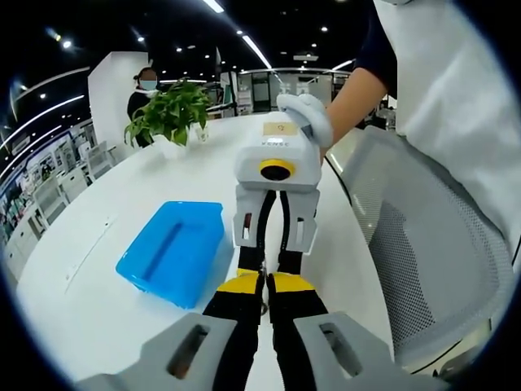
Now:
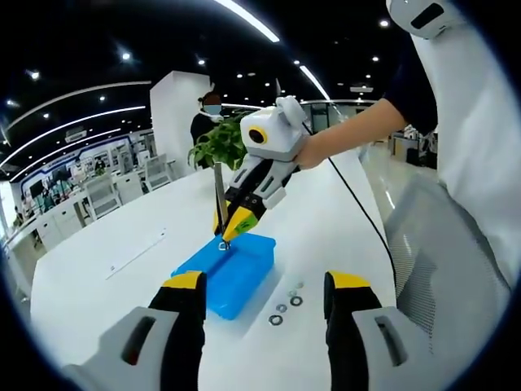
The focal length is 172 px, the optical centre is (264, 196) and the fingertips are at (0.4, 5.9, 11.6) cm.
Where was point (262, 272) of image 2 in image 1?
[213, 245]
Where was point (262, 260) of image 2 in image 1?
[210, 230]
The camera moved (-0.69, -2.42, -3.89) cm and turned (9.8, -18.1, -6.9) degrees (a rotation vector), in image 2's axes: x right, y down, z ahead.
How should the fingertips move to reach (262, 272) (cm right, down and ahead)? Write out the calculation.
In image 1: (213, 245)
Lens distortion: small
With the camera's turn undone = (213, 245) rotated by (-9.8, 18.1, 6.9) degrees = (260, 272)
Parallax in x = 260 - 262 = -2 px, too small to triangulate
Depth ~ 27.8 cm
Right of the camera ~ -0.3 cm
Down from the camera ~ 13.3 cm
From the fingertips = (right, down, depth) - fingertips = (-0.3, 13.3, 27.8) - (0.4, 5.9, 11.6) = (-0.7, 7.4, 16.2) cm
Between the fingers? no
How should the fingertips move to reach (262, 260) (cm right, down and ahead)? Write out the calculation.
In image 1: (210, 230)
Lens distortion: small
With the camera's turn undone = (210, 230) rotated by (-9.8, 18.1, 6.9) degrees = (259, 256)
Parallax in y = 256 - 260 = -4 px, too small to triangulate
Depth ~ 27.3 cm
Right of the camera ~ -0.3 cm
Down from the camera ~ 10.7 cm
From the fingertips = (right, down, depth) - fingertips = (-0.3, 10.7, 27.3) - (0.4, 5.9, 11.6) = (-0.7, 4.8, 15.7) cm
Between the fingers? no
